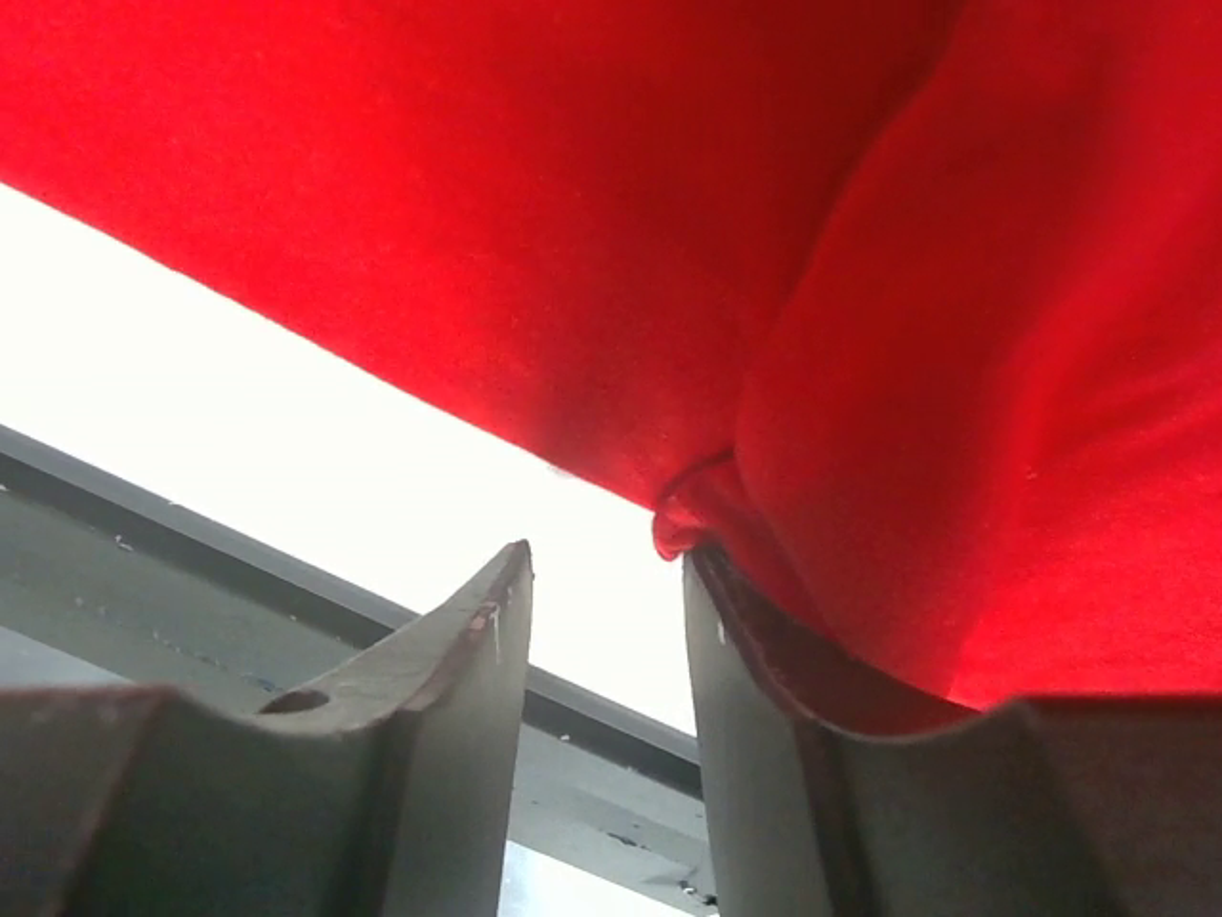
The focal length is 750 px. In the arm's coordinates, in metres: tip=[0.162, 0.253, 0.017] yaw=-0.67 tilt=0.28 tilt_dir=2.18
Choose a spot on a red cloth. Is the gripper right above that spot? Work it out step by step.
Red cloth: pixel (846, 281)
Going straight down, the gripper lands at: (617, 527)
Offset right in the image ≈ 0.032 m
Offset up in the image ≈ 0.070 m
Image right, in the arm's axes = (cos(yaw), sin(yaw)) = (cos(-0.67), sin(-0.67)) = (0.784, -0.621)
Image up, in the arm's axes = (-sin(yaw), cos(yaw)) = (0.621, 0.784)
Move = offset right × image right + offset up × image up = 0.032 × (0.784, -0.621) + 0.070 × (0.621, 0.784) = (0.069, 0.035) m
Goal = tip + move = (0.162, 0.253) + (0.069, 0.035) = (0.231, 0.288) m
Distance to move = √(0.069² + 0.035²) = 0.077 m
Lined up (within 0.02 m)? 0.077 ≥ 0.02, so no
